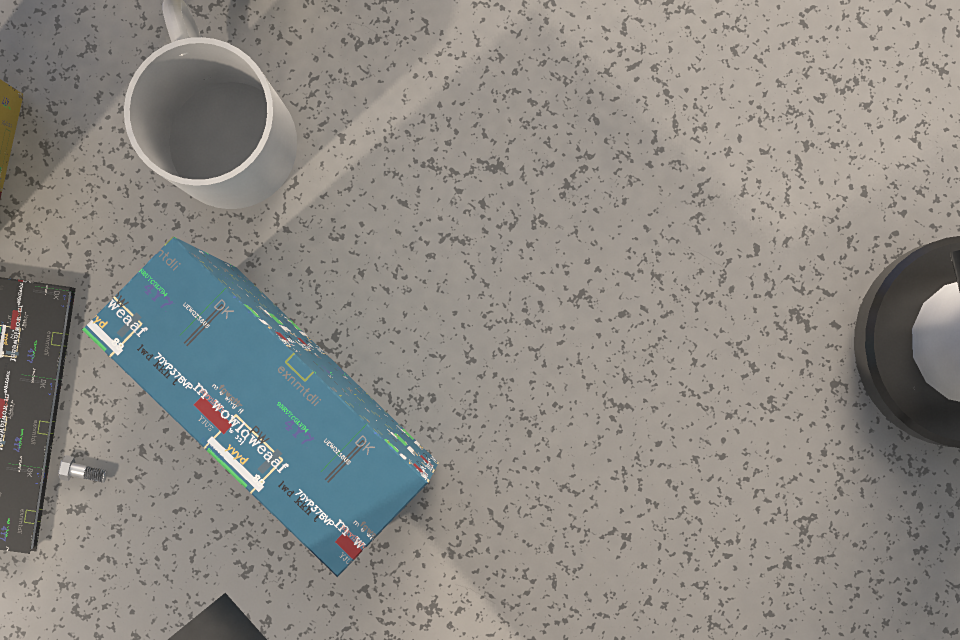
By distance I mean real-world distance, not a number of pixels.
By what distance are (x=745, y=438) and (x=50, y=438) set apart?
40.5cm

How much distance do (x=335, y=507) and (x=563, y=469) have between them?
228 mm

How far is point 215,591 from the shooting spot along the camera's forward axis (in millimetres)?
935

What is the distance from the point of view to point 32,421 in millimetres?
924

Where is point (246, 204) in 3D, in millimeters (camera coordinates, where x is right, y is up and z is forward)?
(-135, 67, 933)

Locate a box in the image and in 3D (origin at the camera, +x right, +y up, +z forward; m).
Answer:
[263,400], at (-0.100, -0.037, 0.743)

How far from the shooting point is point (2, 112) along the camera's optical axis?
915 mm

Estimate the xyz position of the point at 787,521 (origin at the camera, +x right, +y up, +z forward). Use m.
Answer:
(0.179, -0.117, 0.936)

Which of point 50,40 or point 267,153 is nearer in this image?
point 267,153

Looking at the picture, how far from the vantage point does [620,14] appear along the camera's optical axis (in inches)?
37.34

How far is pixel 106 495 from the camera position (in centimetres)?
93.7

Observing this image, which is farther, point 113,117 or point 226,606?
point 113,117

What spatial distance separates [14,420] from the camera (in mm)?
924

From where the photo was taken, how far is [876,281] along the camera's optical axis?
3.050 feet

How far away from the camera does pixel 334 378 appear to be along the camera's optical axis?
2.691 ft

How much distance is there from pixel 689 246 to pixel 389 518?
293 millimetres

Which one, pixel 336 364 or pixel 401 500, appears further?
pixel 336 364

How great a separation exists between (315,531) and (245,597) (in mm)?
213
